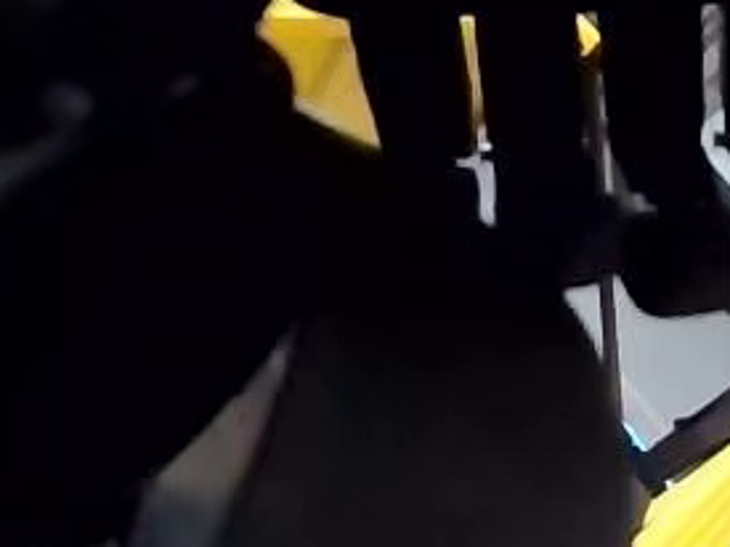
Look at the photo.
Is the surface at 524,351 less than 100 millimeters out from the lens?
Yes.

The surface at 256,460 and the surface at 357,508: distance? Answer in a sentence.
The surface at 256,460 and the surface at 357,508 are 9 millimeters apart.

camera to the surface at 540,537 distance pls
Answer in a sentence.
The range from the camera to the surface at 540,537 is 66 millimeters.

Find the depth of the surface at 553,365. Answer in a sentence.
The distance between the lens and the surface at 553,365 is 69 millimeters.

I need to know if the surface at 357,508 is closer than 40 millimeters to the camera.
No.

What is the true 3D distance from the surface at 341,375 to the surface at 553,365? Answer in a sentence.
A straight line from the surface at 341,375 to the surface at 553,365 would be 19 millimeters long.

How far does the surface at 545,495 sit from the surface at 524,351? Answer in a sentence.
Taking depth into account, the surface at 524,351 and the surface at 545,495 are 12 millimeters apart.

